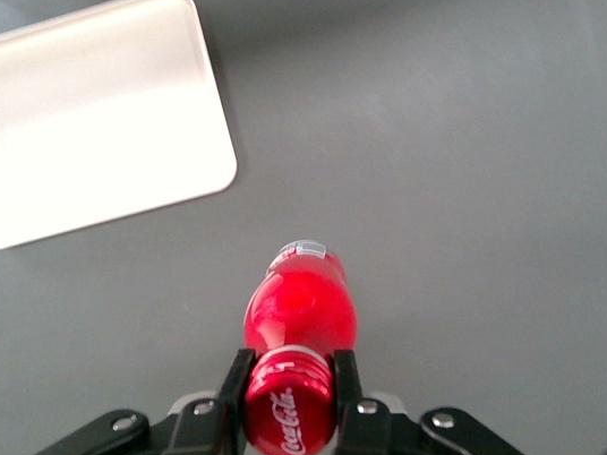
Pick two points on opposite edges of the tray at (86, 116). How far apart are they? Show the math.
Real span ~ 27.2 cm
Opposite edges: (56, 19), (109, 220)
Span in the image = sqrt((109 - 56)**2 + (220 - 19)**2) = 208 px
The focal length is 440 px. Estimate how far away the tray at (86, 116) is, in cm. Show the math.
Depth = focal length * real span / span in the image = 440 * 27.2 / 208 = 57.5 cm
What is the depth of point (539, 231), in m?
0.555
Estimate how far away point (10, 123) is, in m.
0.582
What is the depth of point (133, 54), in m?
0.566
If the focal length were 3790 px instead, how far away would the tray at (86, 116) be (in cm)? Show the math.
Depth = focal length * real span / span in the image = 3790 * 27.2 / 208 = 495.6 cm
